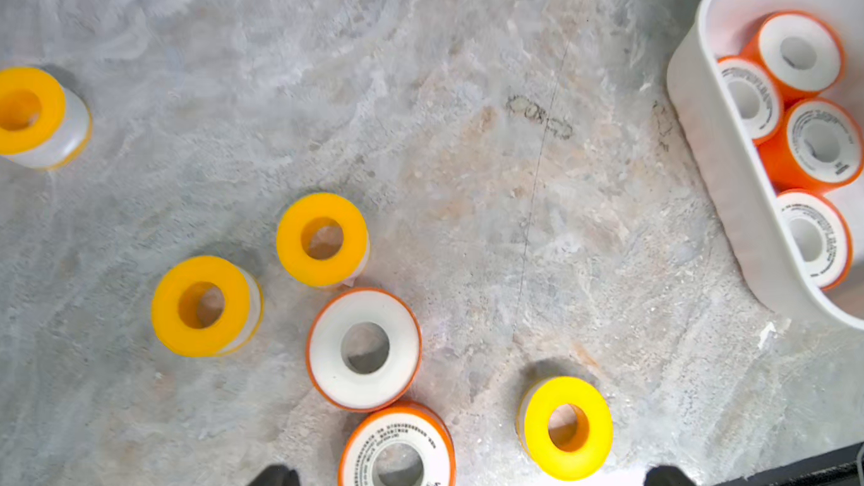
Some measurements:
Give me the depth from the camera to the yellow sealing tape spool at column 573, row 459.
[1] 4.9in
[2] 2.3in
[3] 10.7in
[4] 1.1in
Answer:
3
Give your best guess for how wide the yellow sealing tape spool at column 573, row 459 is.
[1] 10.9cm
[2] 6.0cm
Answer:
2
